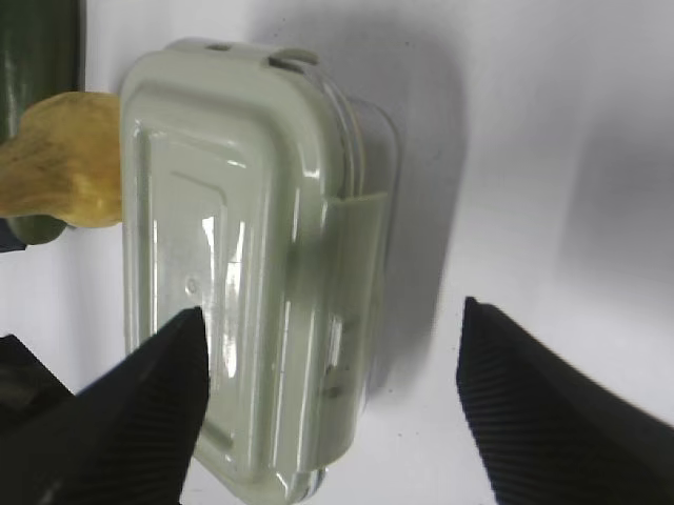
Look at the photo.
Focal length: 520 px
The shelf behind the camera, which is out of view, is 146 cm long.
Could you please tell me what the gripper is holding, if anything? The gripper does not appear to be holding anything, as its jaws are open.
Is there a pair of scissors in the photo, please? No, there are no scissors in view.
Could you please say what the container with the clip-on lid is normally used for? It is normally used for storing or carrying food.
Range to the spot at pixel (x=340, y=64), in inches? Approximately 7.7 inches.
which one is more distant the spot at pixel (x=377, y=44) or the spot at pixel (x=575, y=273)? The spot at pixel (x=377, y=44).
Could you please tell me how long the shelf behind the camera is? The shelf behind the camera is 146 cm long.
